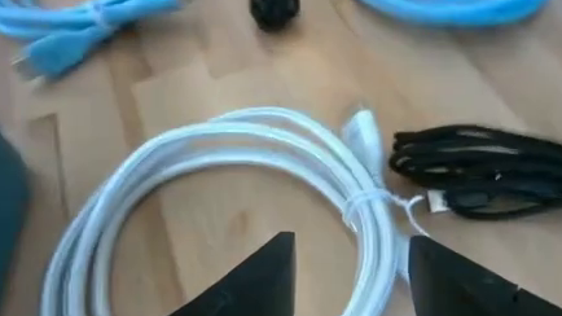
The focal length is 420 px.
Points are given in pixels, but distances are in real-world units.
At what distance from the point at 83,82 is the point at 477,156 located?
221 millimetres

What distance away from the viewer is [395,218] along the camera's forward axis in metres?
0.183

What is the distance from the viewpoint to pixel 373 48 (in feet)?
0.790

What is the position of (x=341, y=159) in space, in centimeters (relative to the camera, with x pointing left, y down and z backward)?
(-2.6, 0.1, -18.2)

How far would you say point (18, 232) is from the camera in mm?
196

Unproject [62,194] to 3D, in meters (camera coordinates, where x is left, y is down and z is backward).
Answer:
(0.108, 0.019, -0.216)

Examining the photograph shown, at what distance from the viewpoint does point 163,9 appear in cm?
26.4

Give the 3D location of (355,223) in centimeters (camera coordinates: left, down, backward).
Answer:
(-3.1, 2.7, -17.0)

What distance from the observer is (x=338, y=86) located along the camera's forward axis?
0.229 metres

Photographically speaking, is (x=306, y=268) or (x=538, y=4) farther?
(x=538, y=4)

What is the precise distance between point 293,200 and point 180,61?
0.387 ft

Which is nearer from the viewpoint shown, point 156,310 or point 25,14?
point 156,310

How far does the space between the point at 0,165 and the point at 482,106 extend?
0.223 metres

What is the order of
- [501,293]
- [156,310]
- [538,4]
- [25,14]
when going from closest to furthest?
[501,293] → [156,310] → [538,4] → [25,14]

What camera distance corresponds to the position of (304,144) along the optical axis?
0.190m

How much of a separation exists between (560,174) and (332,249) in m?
0.098

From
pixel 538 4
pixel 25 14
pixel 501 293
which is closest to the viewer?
pixel 501 293

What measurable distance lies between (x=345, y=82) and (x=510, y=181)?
10.2 cm

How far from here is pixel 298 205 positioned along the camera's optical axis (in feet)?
0.636

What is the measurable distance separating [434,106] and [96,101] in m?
0.187

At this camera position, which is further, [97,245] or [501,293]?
[97,245]

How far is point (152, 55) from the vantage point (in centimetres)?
26.4

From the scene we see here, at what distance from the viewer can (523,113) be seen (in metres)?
0.203
